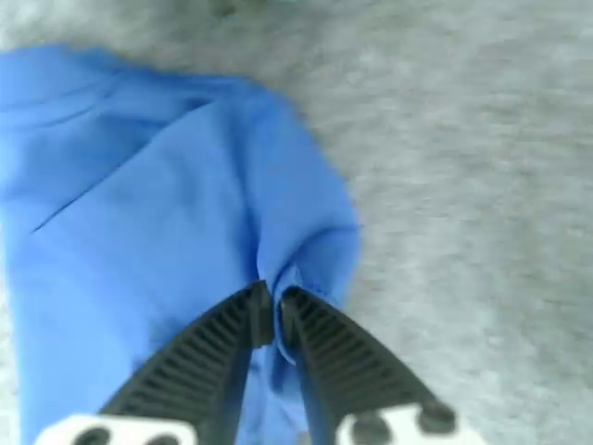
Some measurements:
The real-world distance between the surface at <570, 61> and the surface at <94, 39> is approximately nineteen centimetres.
The real-world distance between the surface at <23, 280> and the surface at <387, 129> is approximately sixteen centimetres.
The real-world distance between the surface at <285, 286> and the surface at <211, 178> is approximately five centimetres.
Of the pair the surface at <285, 286> and the surface at <252, 397>, the one farther out is the surface at <252, 397>.
The distance from the camera to the surface at <387, 129> is sixteen centimetres.
The estimated depth of the surface at <23, 280> from the camera is eighteen centimetres.
Looking at the surface at <94, 39> and the surface at <570, 61>, the camera sits closer to the surface at <570, 61>.
